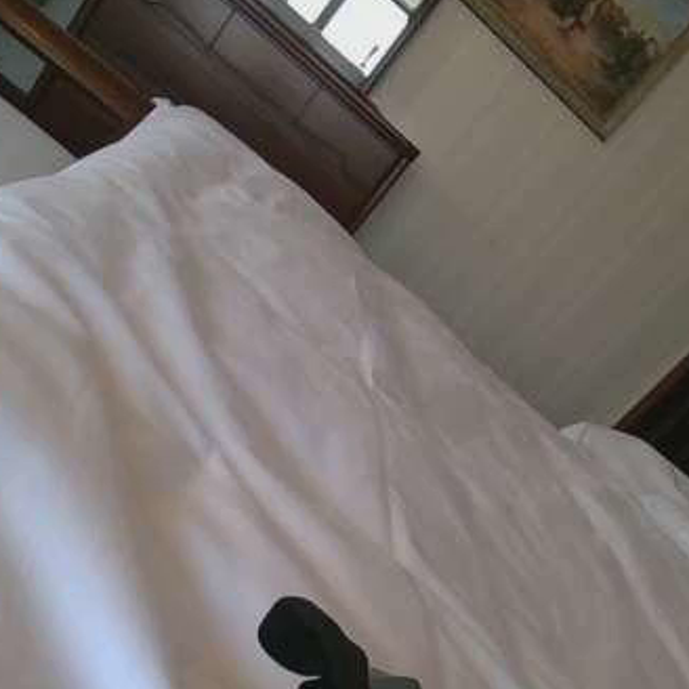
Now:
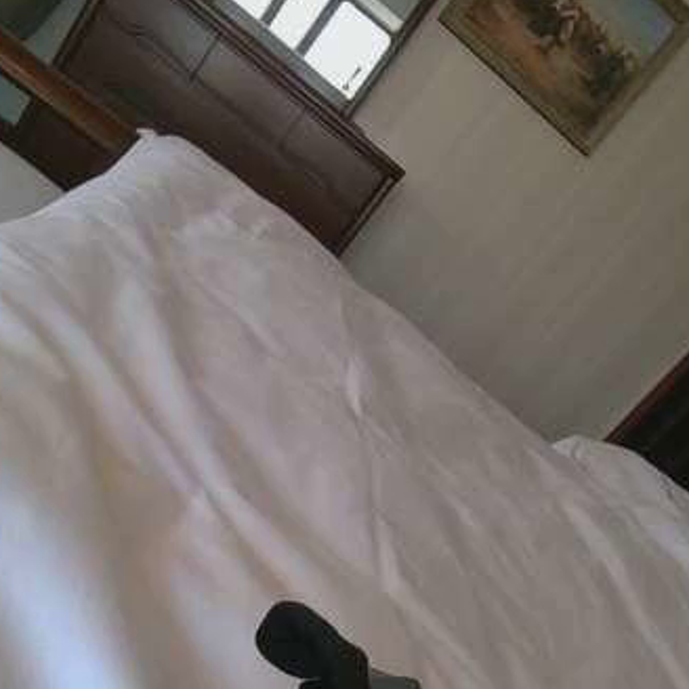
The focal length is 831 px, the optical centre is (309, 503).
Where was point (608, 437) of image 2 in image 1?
[616, 425]
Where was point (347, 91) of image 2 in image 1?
[364, 68]
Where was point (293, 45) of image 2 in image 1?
[310, 19]
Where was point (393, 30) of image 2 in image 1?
[412, 8]
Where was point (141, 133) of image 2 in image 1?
[157, 102]
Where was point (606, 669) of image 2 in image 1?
[612, 649]
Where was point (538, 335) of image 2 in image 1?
[549, 321]
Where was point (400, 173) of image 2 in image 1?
[414, 153]
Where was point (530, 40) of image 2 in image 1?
[551, 22]
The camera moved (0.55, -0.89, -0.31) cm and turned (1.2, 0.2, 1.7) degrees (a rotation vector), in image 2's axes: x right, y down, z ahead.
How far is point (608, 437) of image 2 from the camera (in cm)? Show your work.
Same point in image 1: (616, 425)
Lens distortion: small
Without the rotation = (616, 425) rotated by (-1.2, -0.2, -1.7) degrees = (610, 434)
Disparity in y = 434 - 437 = -3 px, too small to triangulate
Estimated depth ≈ 375.9 cm
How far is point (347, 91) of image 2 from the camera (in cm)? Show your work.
Same point in image 1: (364, 68)
Lens distortion: small
Without the rotation = (364, 68) rotated by (-1.2, -0.2, -1.7) degrees = (348, 89)
Disparity in y = 89 - 91 = -2 px, too small to triangulate
Estimated depth ≈ 312.7 cm
